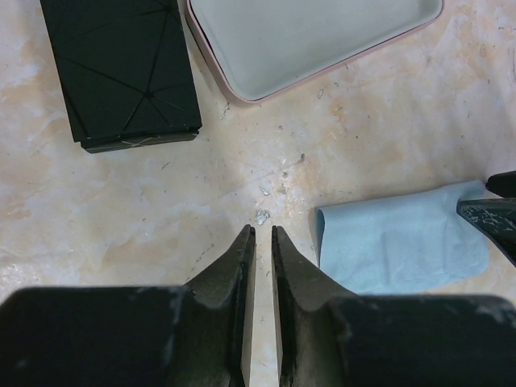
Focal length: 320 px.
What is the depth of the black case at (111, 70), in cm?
12.7
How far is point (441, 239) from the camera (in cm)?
22.2
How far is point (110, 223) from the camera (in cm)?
16.3
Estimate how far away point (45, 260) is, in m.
0.15
